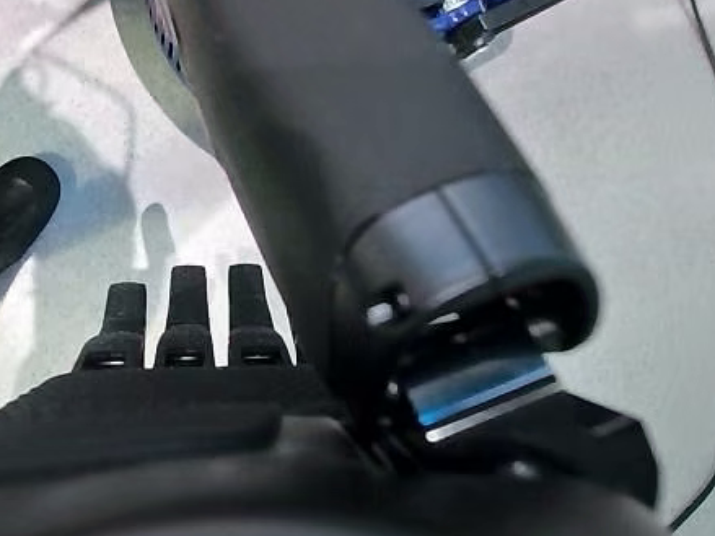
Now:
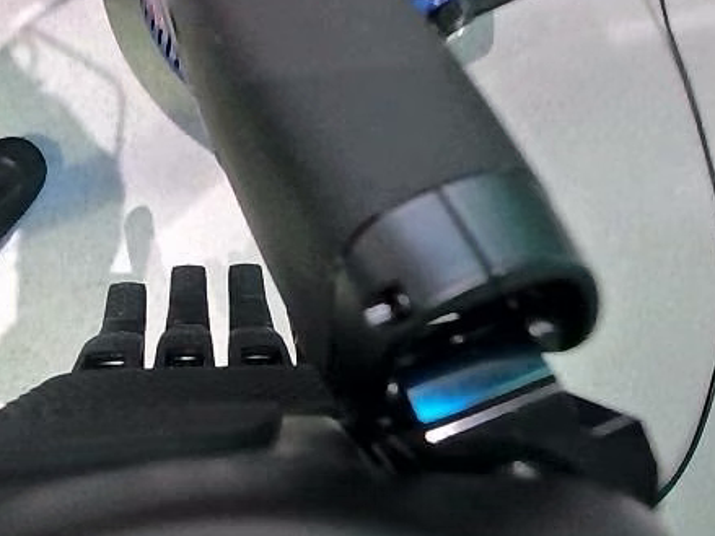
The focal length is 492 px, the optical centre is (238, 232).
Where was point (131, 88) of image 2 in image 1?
[143, 104]
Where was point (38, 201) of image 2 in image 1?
[53, 221]
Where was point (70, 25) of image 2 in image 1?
[81, 42]
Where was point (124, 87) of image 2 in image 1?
[137, 102]
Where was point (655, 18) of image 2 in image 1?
[682, 4]
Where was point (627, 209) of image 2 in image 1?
[657, 205]
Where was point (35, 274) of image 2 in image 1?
[53, 295]
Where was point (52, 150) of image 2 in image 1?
[66, 169]
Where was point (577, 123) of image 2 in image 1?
[602, 117]
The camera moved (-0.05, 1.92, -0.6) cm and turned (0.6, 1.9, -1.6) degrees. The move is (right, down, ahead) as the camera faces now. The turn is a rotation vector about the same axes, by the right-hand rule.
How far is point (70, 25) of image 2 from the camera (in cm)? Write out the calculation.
Match in image 1: (81, 42)
Lens distortion: small
With the camera's turn undone = (81, 42) rotated by (-0.6, -1.9, 1.6) degrees = (69, 41)
Shift in y = 41 - 25 = 16 px
Pixels from centre = 41 - 232 = -191 px
Depth = (focal length * move down - pixels from centre * move ahead) / shift = (492 * 1.92 - (-191) * (-0.6)) / 16 = (944.64 - 114.6) / 16 = 830.04 / 16 = 51.9 cm
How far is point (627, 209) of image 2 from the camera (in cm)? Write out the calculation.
Match in image 1: (657, 205)
Lens distortion: small
With the camera's turn undone = (657, 205) rotated by (-0.6, -1.9, 1.6) degrees = (630, 222)
Shift in y = 222 - 209 = 13 px
Pixels from centre = 222 - 232 = -10 px
Depth = (focal length * move down - pixels from centre * move ahead) / shift = (492 * 1.92 - (-10) * (-0.6)) / 13 = (944.64 - 6) / 13 = 938.64 / 13 = 72.2 cm
